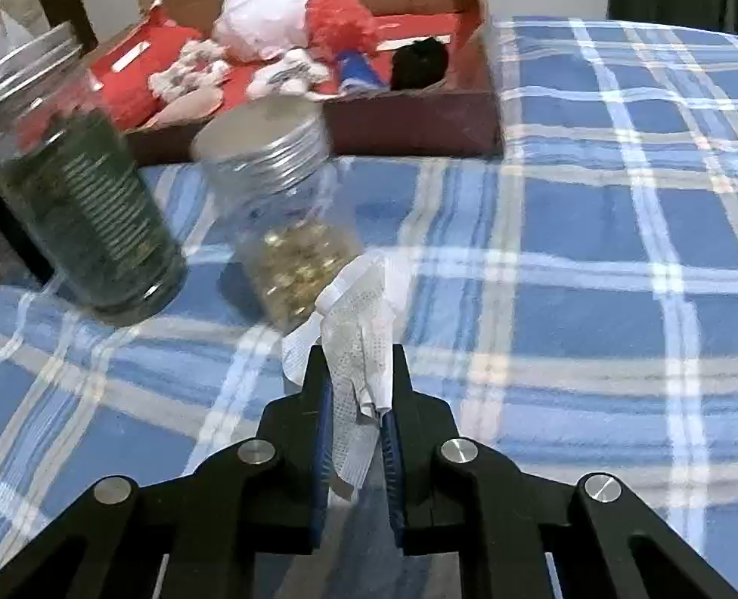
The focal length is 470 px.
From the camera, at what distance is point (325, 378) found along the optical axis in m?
0.108

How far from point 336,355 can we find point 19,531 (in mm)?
149

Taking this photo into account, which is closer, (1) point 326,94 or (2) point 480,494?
(2) point 480,494

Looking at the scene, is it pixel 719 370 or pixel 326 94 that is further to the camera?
pixel 326 94

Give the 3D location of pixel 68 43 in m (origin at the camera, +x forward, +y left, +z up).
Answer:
(0.124, 0.109, 0.089)

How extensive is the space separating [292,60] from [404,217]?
198 mm

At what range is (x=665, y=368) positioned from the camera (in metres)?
0.129

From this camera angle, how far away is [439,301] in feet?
0.557

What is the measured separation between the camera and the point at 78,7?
4.102 feet

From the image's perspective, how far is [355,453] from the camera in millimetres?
117

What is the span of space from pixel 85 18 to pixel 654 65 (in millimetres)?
1891

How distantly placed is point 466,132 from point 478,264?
2.93 inches

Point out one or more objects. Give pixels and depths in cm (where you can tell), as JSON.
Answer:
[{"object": "dark-filled jar", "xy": [75, 181], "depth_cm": 14.3}, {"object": "white mesh cloth strip", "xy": [356, 333]}]

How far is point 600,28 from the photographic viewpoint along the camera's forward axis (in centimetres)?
32.0

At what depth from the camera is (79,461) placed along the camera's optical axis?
147 millimetres

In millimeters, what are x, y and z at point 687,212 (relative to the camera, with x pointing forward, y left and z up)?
(170, -143, 34)

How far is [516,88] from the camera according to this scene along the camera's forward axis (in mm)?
263

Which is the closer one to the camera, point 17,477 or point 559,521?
point 559,521
